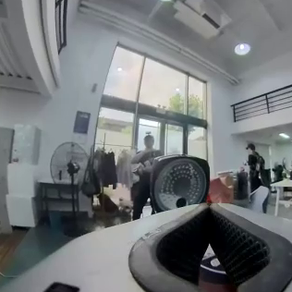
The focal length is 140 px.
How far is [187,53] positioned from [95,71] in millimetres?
2744

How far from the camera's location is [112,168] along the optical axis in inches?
115.98

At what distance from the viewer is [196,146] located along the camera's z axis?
4395 mm

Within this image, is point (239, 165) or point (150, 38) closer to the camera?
point (150, 38)

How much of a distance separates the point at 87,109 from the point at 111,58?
1449 mm

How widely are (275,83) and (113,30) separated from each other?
5.361 m

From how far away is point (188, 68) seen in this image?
425.4 cm

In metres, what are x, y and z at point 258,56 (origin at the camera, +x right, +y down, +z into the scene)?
(3.929, -3.504, 3.482)

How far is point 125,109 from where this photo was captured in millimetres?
3689

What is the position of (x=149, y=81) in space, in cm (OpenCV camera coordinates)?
(0.6, -185.7, 397.9)

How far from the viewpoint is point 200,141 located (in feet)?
14.705

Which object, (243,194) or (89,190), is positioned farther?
(243,194)

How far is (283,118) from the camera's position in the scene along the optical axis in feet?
8.964

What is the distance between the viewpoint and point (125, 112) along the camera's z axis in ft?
12.109

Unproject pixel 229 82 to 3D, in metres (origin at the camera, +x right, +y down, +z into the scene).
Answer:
(3.380, -2.779, 4.854)

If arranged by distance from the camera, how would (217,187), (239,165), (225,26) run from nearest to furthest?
(217,187)
(225,26)
(239,165)

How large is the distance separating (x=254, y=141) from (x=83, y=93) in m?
6.529

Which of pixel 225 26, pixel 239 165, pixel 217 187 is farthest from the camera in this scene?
pixel 239 165

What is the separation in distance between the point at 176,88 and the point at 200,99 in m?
1.113

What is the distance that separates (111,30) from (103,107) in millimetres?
2197

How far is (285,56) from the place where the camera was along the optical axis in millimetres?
2567

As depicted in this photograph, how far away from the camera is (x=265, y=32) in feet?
8.716

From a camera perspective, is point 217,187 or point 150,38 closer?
point 217,187
